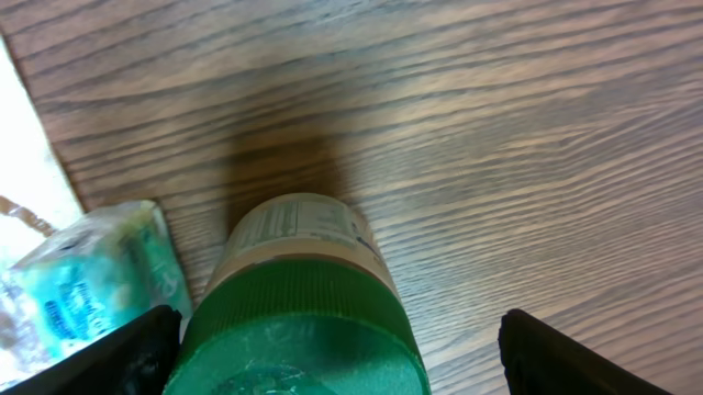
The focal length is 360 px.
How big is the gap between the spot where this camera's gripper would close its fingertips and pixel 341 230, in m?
0.035

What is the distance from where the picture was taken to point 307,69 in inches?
5.47

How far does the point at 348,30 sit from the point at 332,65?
1.4cm

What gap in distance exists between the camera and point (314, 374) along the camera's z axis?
7.6 cm

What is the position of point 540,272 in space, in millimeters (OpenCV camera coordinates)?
(99, 39, 182)

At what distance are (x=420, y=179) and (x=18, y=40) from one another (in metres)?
0.159

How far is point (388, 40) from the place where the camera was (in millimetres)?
139

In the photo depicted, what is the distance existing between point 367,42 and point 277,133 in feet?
0.166

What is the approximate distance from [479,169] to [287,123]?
8.7 centimetres

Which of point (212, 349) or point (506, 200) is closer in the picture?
point (212, 349)

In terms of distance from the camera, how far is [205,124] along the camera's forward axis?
14.1 cm

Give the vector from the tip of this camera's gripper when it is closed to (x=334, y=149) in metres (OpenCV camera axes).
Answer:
(-0.006, -0.054, 0.055)

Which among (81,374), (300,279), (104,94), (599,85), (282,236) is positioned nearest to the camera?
(81,374)

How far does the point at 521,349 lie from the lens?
8.4 centimetres

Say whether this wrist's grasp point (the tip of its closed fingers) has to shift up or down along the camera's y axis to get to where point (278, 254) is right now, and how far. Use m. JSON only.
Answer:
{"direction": "up", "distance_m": 0.019}

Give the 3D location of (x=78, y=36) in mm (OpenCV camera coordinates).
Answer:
(-97, -57, 126)

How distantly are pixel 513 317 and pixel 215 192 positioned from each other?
0.119 meters

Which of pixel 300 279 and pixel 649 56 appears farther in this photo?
pixel 649 56

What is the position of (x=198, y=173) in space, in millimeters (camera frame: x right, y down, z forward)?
(-62, -9, 147)

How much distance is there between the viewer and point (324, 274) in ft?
0.296

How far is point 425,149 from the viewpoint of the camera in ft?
0.508

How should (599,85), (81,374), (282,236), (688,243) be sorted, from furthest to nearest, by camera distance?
1. (688,243)
2. (599,85)
3. (282,236)
4. (81,374)

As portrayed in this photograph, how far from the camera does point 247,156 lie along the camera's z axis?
0.481 feet

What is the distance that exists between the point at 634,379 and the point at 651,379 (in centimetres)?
22.1

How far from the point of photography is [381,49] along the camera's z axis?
0.140 metres

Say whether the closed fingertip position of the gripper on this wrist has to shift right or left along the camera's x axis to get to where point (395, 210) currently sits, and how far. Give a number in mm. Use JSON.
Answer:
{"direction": "right", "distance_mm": 22}

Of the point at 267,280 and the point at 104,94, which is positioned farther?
the point at 104,94
